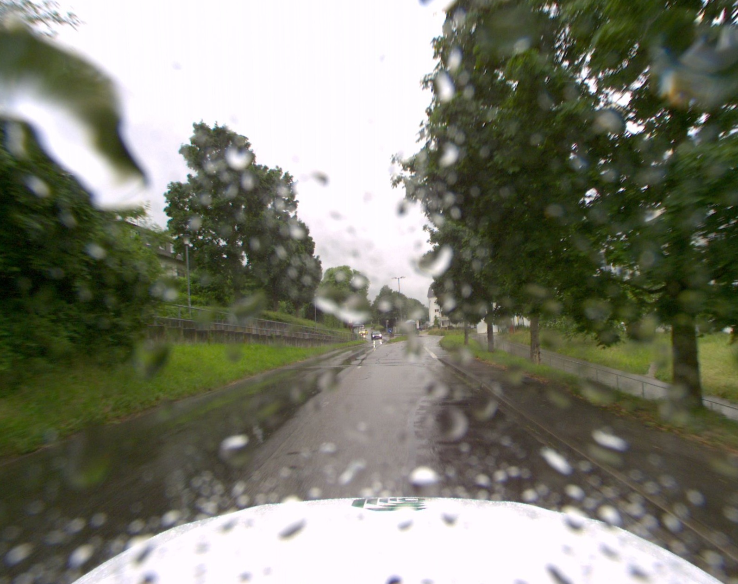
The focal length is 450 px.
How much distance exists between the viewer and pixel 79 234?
26.6 feet

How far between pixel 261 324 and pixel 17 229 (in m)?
22.9

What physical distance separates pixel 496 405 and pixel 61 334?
8.21 m

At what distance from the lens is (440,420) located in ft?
23.1

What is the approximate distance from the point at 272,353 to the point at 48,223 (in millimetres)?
14451

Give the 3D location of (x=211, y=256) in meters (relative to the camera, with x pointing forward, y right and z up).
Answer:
(26.50, -9.05, 1.95)

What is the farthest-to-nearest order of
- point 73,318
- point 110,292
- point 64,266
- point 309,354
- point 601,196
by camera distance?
point 309,354, point 110,292, point 73,318, point 64,266, point 601,196

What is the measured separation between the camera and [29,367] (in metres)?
7.77

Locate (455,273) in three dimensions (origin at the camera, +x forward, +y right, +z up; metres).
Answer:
(25.08, 4.90, 0.96)

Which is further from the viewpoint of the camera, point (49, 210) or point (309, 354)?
point (309, 354)

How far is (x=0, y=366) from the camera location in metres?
6.95

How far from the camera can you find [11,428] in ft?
20.4

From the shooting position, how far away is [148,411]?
8.92 metres

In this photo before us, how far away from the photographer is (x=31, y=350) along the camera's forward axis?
8.04 meters

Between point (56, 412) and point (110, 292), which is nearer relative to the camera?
point (56, 412)

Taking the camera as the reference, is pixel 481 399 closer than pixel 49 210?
No

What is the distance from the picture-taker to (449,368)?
16424mm

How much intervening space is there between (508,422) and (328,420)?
114 inches

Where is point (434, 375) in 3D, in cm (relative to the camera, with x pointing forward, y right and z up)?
(1374, 206, -260)

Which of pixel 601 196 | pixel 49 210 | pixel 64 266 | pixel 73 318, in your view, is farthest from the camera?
pixel 73 318

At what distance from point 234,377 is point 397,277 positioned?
47.0 metres

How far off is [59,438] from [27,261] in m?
3.76

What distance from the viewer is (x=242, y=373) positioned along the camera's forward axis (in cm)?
1502
